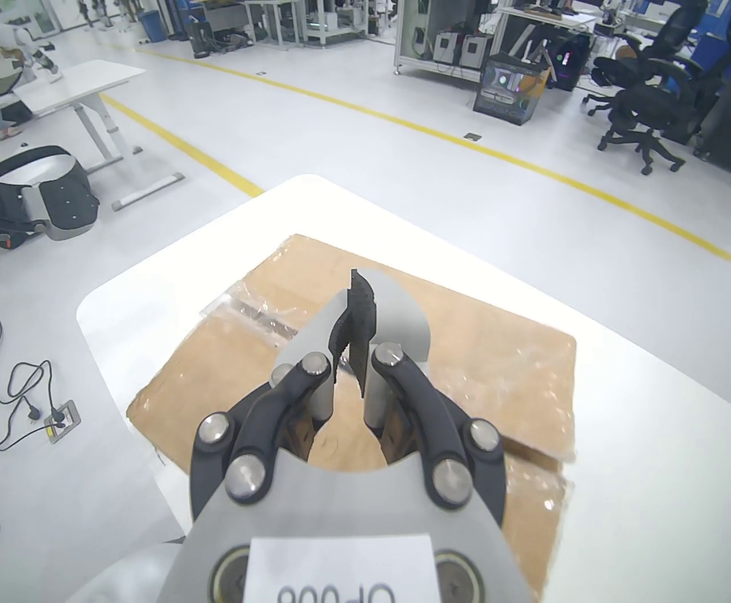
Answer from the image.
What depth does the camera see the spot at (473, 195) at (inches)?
About 65.5 in
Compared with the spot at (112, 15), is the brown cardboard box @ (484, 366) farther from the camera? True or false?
False
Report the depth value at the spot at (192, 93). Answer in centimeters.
About 279.5 cm
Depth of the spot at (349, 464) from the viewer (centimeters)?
About 18.5 cm
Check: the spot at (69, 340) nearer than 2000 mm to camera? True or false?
True
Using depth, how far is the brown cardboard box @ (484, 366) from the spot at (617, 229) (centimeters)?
About 194.6 cm
